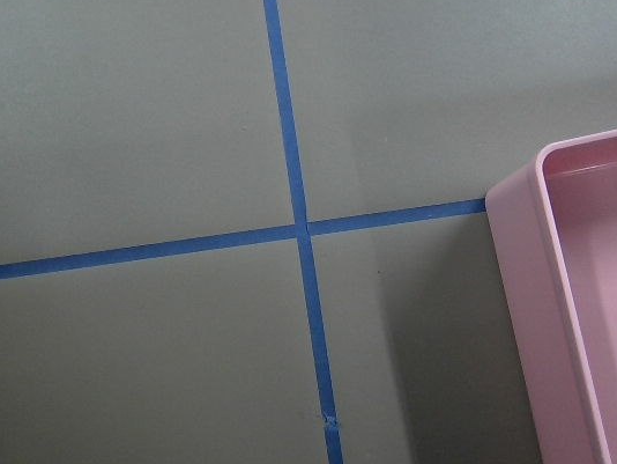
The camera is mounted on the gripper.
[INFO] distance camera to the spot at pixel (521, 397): 0.382 metres
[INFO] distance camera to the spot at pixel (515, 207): 0.331 metres
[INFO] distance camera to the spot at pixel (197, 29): 0.394 metres
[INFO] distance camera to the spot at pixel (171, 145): 0.386 metres
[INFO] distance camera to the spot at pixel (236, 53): 0.394 metres
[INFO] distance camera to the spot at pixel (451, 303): 0.386 metres
